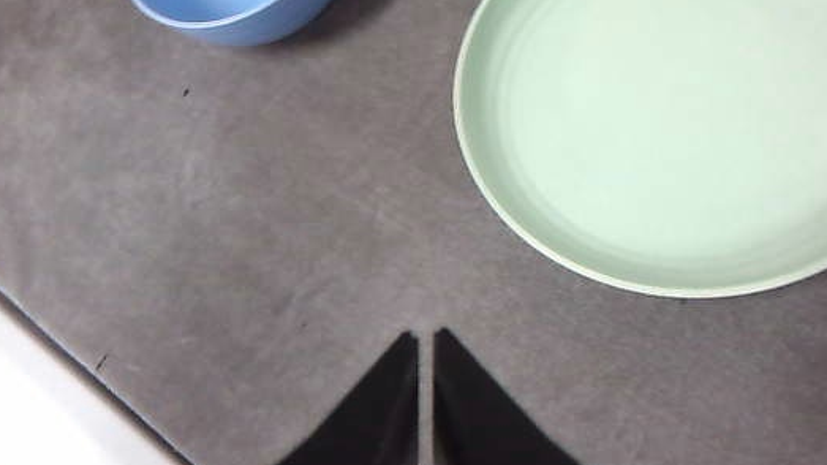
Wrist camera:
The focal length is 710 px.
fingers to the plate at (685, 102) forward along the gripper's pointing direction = 21 cm
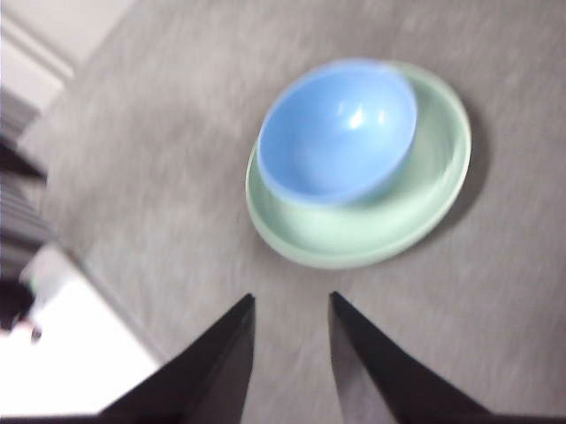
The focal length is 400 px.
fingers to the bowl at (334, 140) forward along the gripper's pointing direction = 27 cm
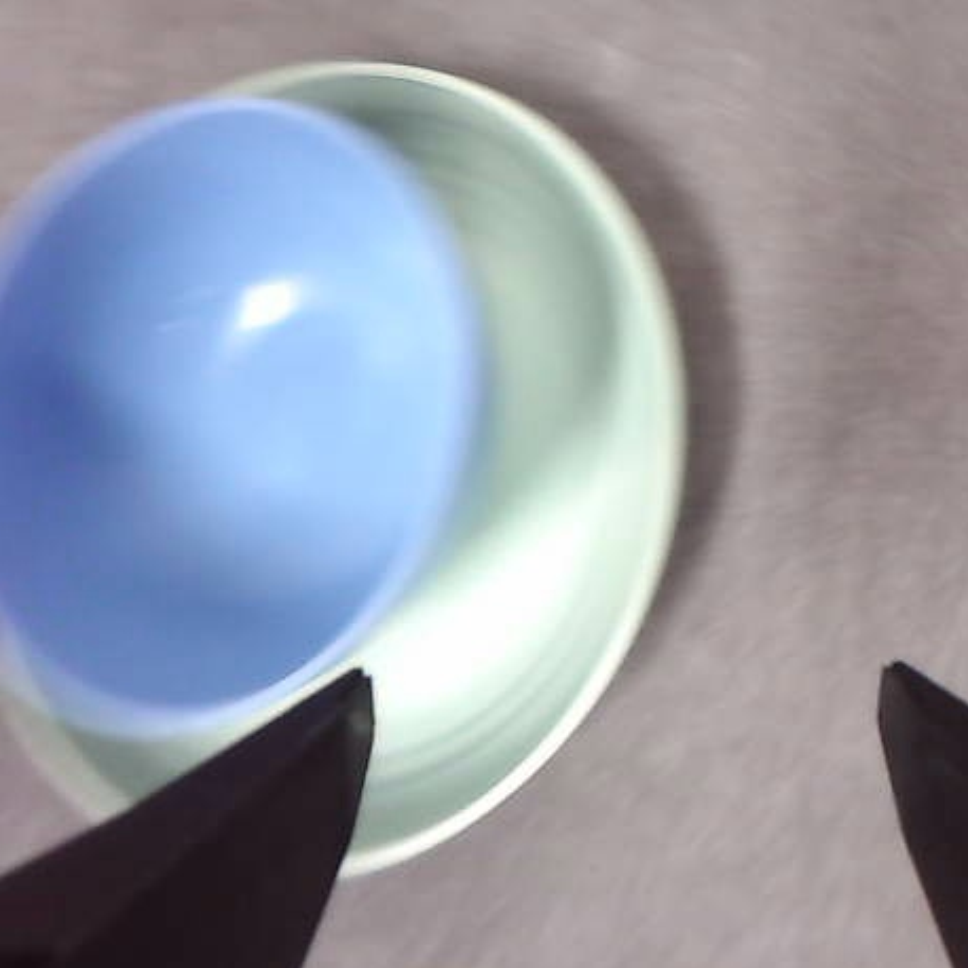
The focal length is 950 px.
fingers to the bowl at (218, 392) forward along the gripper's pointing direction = 15 cm
